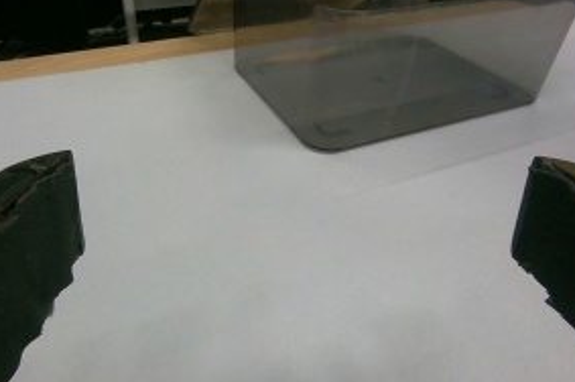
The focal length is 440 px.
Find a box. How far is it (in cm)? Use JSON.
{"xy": [401, 35], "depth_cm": 26.9}
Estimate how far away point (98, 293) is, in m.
0.210
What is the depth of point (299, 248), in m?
0.236
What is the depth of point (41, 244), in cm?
7.5
